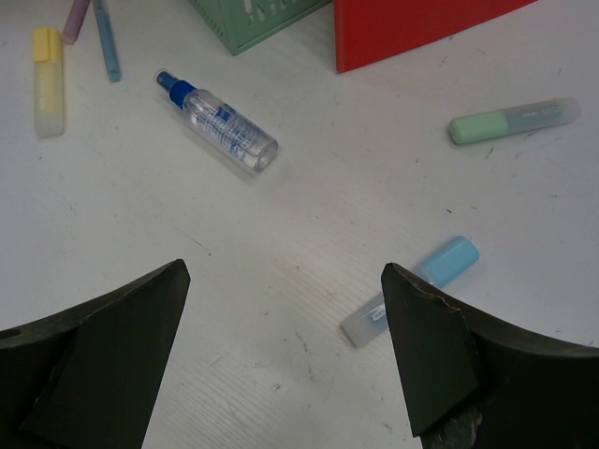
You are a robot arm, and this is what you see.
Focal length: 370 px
Query: Say how far the spray bottle located at (220, 122) is from the yellow highlighter located at (49, 79). Tell me briefly.
Result: roughly 179mm
Query: what is distance of the light blue marker located at (449, 261) to the camera
Tell me briefly.
Result: 277mm from the camera.
Query: Tell me how far into the scene the green highlighter located at (513, 121) sits, measured from the camera. Tell me briefly.
Result: It's roughly 312mm from the lens.
Query: What distance separates the spray bottle located at (220, 122) from the camera? Tell me briefly.
Result: That's 303mm.
Query: What's the depth of point (306, 42) in this frame? Tell me briefly.
Result: Roughly 360mm.
Query: Please tell me the depth of the yellow highlighter located at (49, 79) as seen from the camera. Tell me briefly.
Result: 338mm, roughly.
Query: At what distance from the camera does point (376, 66) appear? Tell me briefly.
Result: About 350mm.
Query: Which has the larger depth value, point (362, 342) or point (341, 100)? Tell me briefly.
Result: Point (341, 100) is deeper.
